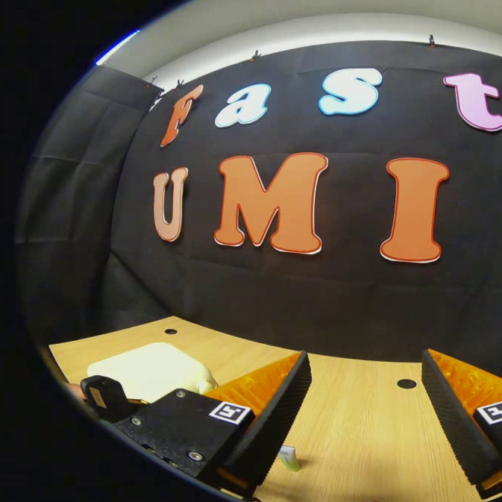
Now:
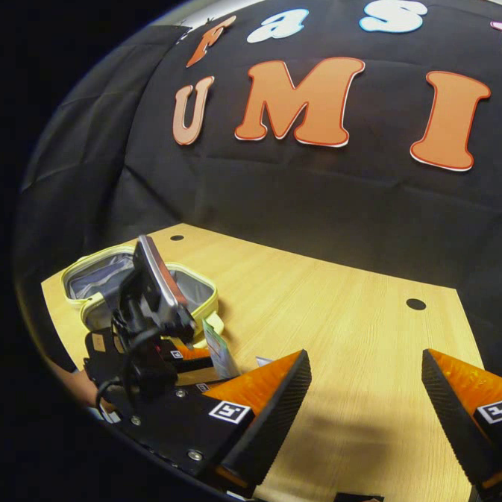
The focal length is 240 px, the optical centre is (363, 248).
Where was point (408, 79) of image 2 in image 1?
[370, 171]
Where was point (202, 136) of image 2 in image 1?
[183, 235]
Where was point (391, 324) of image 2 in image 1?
[384, 403]
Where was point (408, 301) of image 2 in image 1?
[399, 382]
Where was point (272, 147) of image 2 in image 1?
[251, 253]
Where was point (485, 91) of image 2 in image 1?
[444, 172]
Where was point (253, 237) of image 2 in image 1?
[244, 335]
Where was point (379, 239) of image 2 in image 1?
[363, 333]
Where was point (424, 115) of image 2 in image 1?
[388, 211]
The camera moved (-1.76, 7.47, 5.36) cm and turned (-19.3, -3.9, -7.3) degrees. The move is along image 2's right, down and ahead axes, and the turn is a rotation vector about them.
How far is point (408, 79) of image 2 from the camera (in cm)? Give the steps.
Match in image 1: (370, 171)
Lens distortion: too large to triangulate
Estimated depth ≈ 44.5 cm
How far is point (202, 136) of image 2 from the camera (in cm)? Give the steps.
Match in image 1: (183, 235)
Lens distortion: too large to triangulate
Estimated depth ≈ 60.3 cm
